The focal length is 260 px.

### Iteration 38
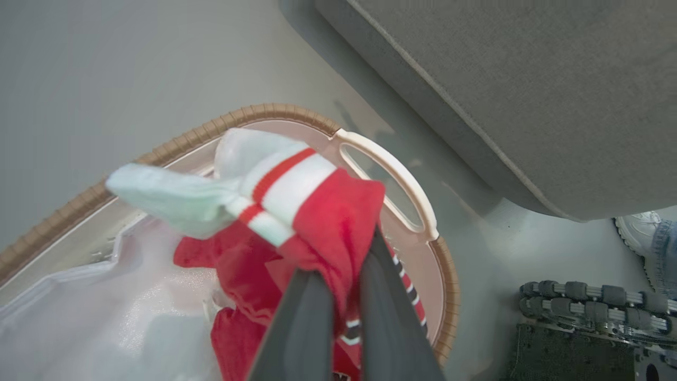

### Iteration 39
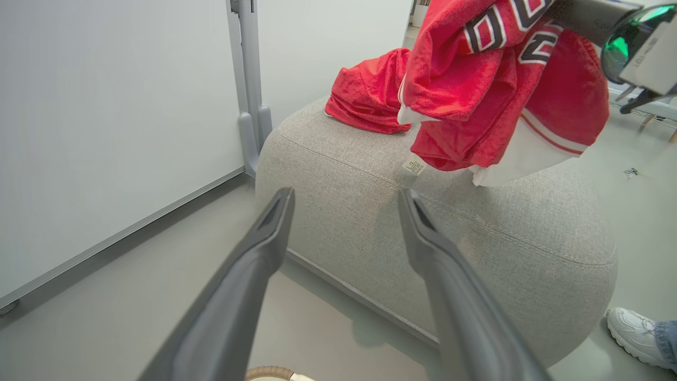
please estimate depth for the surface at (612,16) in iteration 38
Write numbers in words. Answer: Eighteen centimetres.
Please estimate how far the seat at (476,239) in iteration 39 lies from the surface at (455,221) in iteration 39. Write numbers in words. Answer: Three centimetres.
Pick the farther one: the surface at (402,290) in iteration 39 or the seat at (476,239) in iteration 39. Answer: The surface at (402,290) in iteration 39.
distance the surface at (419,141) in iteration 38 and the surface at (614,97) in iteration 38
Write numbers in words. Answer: Twenty-four centimetres.
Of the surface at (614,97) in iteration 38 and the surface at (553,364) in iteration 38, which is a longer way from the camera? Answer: The surface at (553,364) in iteration 38.
